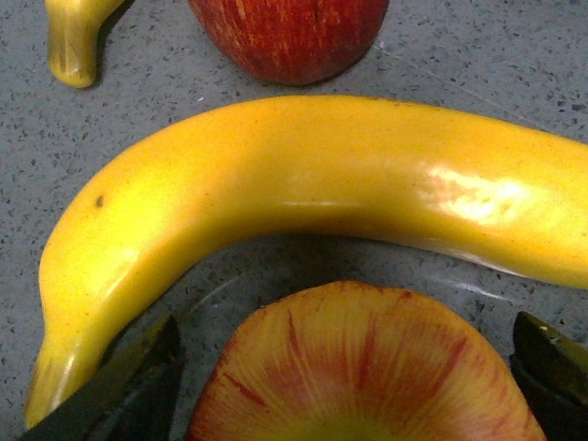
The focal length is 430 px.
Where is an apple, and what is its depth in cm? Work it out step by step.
Position in the image: (365, 396)
Edges: (209, 380), (514, 380)
Size in the image = 514 - 209 = 305 px
Actual size ≈ 5.3 cm
Depth = focal length · actual size / size in the image = 430 · 5.3 / 305 = 7.5 cm
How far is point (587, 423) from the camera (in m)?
0.075
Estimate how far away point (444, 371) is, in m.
0.069
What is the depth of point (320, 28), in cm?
11.8
